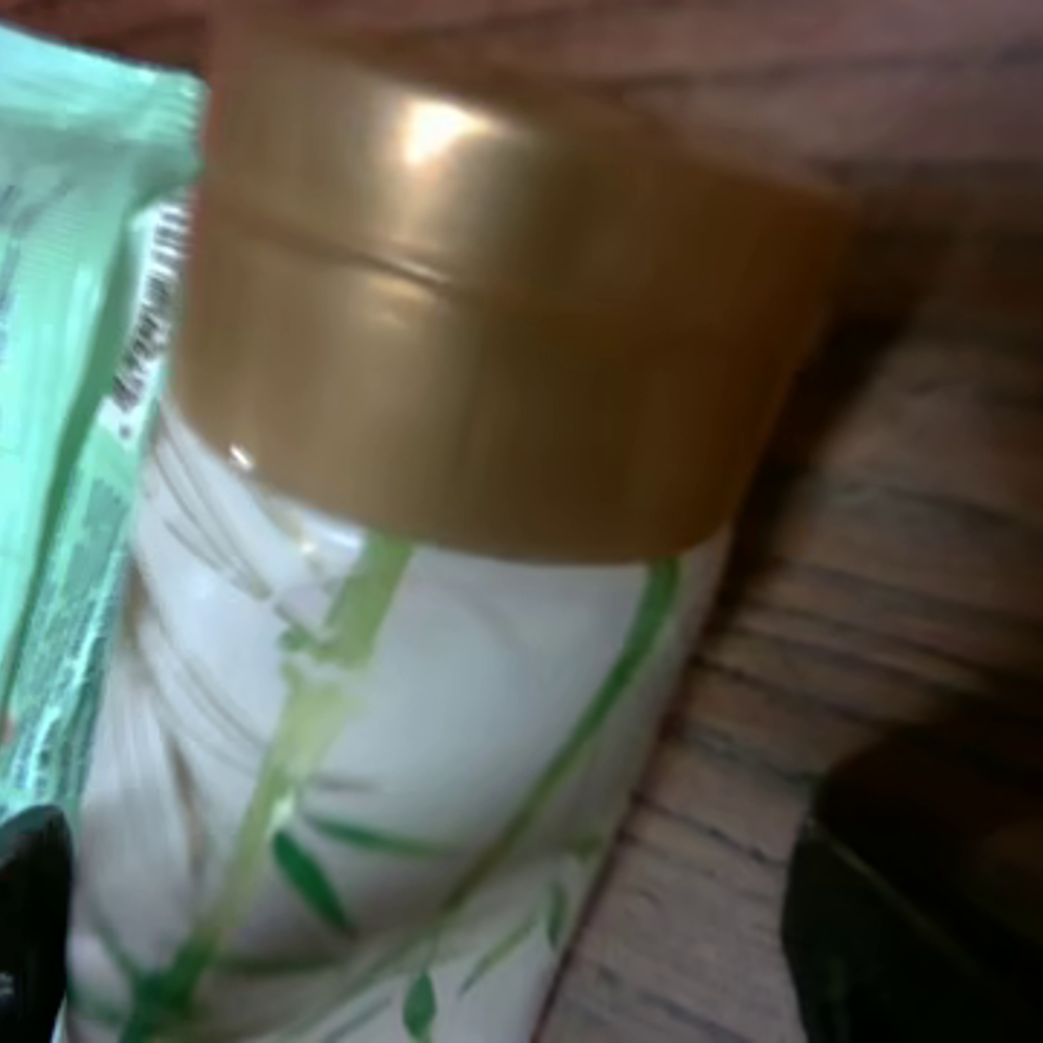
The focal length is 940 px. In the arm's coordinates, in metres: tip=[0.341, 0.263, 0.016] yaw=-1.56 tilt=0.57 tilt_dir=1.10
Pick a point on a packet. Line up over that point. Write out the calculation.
Packet: pixel (47, 149)
Where the gripper would land: (426, 861)
Offset right in the picture ~ -0.059 m
Offset up in the picture ~ 0.076 m
Picture right, in the arm's axes = (cos(yaw), sin(yaw)) = (cos(-1.56), sin(-1.56)) = (0.011, -1.000)
Picture up, in the arm's axes = (-sin(yaw), cos(yaw)) = (1.000, 0.011)
Move = offset right * picture right + offset up * picture up = -0.059 * (0.011, -1.000) + 0.076 * (1.000, 0.011) = (0.075, 0.060) m
Goal = tip + move = (0.341, 0.263) + (0.075, 0.060) = (0.416, 0.323) m
Length of the move = sqrt(0.075**2 + 0.060**2) = 0.096 m
Already lined up (within 0.02 m)? 0.096 >= 0.02, so no
